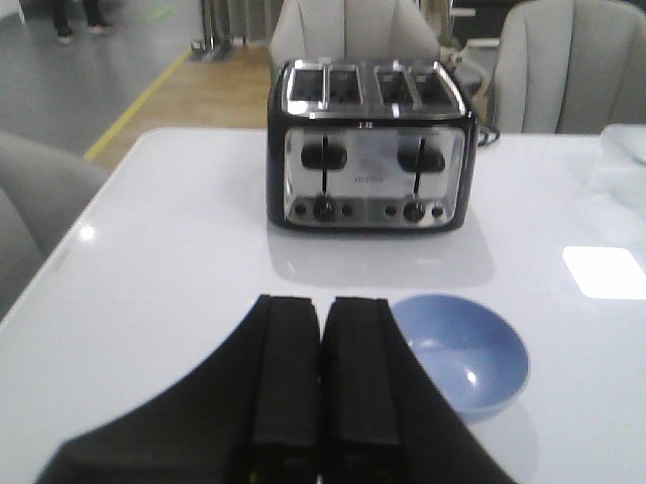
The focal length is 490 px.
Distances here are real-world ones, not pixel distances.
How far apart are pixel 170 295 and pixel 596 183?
653 millimetres

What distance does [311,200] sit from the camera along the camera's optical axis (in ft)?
2.046

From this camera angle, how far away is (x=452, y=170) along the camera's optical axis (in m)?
0.593

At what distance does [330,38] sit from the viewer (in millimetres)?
1479

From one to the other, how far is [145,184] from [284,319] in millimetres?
714

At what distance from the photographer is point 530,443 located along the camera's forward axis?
425 millimetres

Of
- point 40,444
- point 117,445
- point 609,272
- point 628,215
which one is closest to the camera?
point 117,445

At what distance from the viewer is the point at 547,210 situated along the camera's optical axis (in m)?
0.717

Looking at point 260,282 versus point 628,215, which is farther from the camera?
point 628,215

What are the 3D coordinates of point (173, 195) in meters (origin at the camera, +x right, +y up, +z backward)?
(-0.225, 0.036, -0.740)

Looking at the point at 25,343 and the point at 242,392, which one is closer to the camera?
the point at 242,392

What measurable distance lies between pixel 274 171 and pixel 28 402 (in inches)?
13.48

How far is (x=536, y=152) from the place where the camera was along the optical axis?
862 millimetres

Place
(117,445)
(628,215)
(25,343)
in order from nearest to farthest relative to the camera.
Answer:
1. (117,445)
2. (25,343)
3. (628,215)

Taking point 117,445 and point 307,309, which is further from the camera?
point 307,309

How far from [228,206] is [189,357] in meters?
0.272

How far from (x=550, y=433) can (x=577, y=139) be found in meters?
0.637

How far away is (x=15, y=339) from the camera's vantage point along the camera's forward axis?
20.26 inches

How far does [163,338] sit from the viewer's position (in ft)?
1.692

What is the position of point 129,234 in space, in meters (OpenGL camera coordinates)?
(-0.258, -0.020, -0.660)

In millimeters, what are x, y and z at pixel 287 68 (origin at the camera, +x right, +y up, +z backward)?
(-52, 216, -707)

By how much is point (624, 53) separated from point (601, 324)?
3.461 feet

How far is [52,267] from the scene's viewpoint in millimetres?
607
